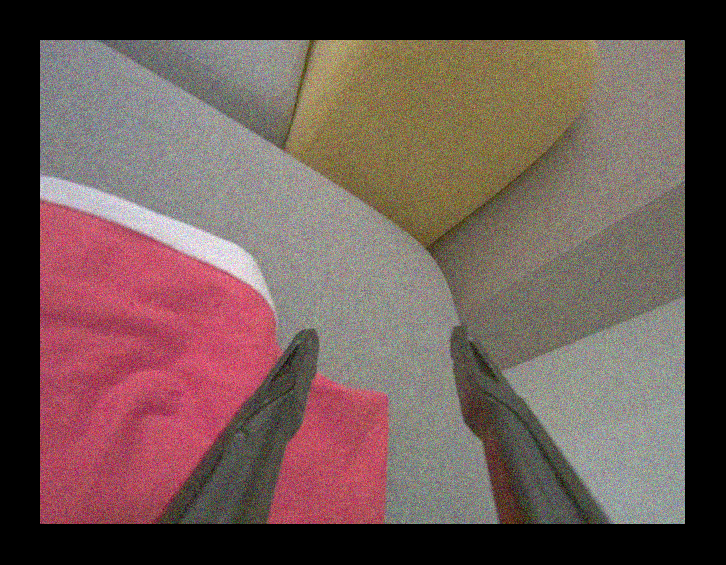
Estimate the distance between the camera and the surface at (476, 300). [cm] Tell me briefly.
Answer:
52.4 cm or so.
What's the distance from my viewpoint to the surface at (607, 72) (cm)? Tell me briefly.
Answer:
Estimated at 51.5 cm.
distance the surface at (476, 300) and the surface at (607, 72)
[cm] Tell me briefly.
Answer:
41.3 cm or so.
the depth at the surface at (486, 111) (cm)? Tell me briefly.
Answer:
It's 43.0 cm away.
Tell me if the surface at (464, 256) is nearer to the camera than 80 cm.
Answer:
Yep.
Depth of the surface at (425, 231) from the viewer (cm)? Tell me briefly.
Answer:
Around 57.1 cm.
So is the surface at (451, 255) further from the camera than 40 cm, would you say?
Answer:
Yep.
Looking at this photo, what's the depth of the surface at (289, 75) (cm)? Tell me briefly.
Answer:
The surface at (289, 75) sits about 62.3 cm away.
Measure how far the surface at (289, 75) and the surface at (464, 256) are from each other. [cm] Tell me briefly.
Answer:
Estimated: 45.0 cm.
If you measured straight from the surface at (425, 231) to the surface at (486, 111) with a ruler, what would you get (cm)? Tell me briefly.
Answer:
Close to 19.9 cm.
